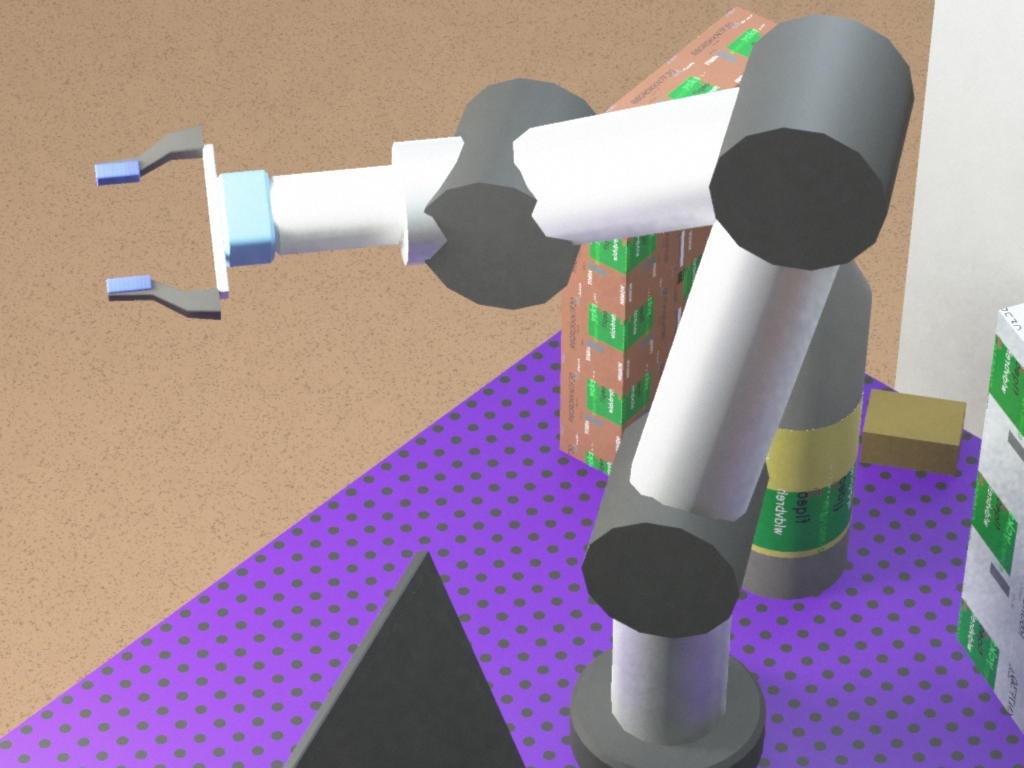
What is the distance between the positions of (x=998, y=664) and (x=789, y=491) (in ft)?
0.573

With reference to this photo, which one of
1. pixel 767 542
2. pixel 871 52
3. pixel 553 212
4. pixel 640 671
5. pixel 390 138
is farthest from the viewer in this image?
pixel 390 138

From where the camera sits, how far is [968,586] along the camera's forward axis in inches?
84.89

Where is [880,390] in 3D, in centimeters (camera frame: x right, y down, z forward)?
(25.9, 0.5, 233.4)

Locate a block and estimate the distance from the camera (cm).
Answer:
[913,432], 230.2 cm

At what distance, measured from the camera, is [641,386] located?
2.273 metres

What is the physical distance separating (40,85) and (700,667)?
203.8cm

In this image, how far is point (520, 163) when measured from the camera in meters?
1.923

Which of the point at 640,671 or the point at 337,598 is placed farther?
the point at 337,598

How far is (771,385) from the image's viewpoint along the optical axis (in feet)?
6.143

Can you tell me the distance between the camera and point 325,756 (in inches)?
73.57

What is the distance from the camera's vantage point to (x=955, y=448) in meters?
2.296

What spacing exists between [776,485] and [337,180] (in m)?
0.389

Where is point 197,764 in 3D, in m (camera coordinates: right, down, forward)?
(-0.201, 0.243, 2.116)

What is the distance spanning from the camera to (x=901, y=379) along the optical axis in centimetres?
292.6

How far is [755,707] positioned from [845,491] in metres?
0.168

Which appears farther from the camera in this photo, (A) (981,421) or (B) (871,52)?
(A) (981,421)

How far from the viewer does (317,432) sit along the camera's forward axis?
3.446m
